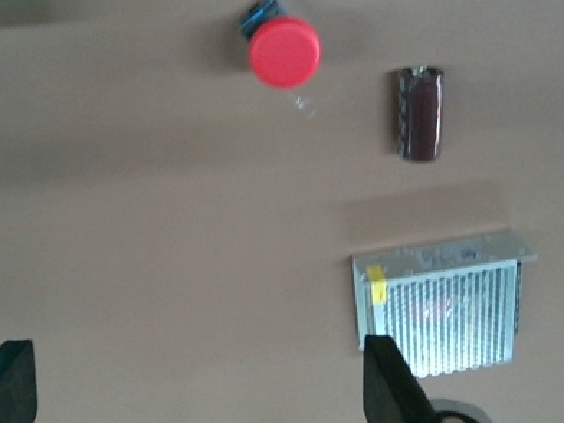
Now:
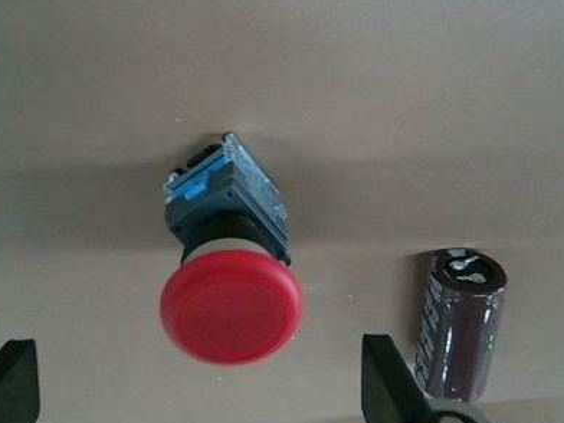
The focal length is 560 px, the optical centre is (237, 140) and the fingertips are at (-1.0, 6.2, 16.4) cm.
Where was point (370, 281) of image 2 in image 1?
[363, 92]
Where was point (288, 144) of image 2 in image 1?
out of view
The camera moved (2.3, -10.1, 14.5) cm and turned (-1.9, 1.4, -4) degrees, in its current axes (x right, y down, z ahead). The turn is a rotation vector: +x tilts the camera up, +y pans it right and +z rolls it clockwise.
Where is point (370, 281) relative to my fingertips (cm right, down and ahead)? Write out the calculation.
In image 1: (363, 92)
Lens distortion: small
Without the rotation = (363, 92) rotated by (1.9, -1.4, 4) degrees = (353, 82)
Disparity in y = 82 − 281 = -199 px
Pixels from centre = 82 − 140 = -58 px
Depth = (focal length × move down − pixels from centre × move ahead) / disparity = (560 × (-10.1) − (-58) × 14.5) / (-199) = (-5656 − (-841)) / (-199) = -4815 / (-199) = 24.2 cm
Right of the camera = (x − centre x) × depth / focal length = (370 − 237) × 24.2 / 560 = 5.7 cm
Down from the camera = (y − centre y) × depth / focal length = (281 − 140) × 24.2 / 560 = 6.1 cm
From the fingertips = (right, down, depth) − fingertips = (5.7, 6.1, 24.2) − (-1.0, 6.2, 16.4) = (6.7, -0.1, 7.8) cm
If I closed now, would that point be between the fingertips? no
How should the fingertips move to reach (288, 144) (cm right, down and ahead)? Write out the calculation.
In image 1: out of view, so can't triangulate
Depth ≈ 21.3 cm
Right of the camera = (x − centre x) × depth / focal length = (288 − 237) × 21.3 / 560 = 1.9 cm
Down from the camera = (y − centre y) × depth / focal length = (144 − 140) × 21.3 / 560 = 0.2 cm
From the fingertips = (right, down, depth) − fingertips = (1.9, 0.2, 21.3) − (-1.0, 6.2, 16.4) = (2.9, -6.0, 4.9) cm
If I closed now, would that point be between the fingertips? no
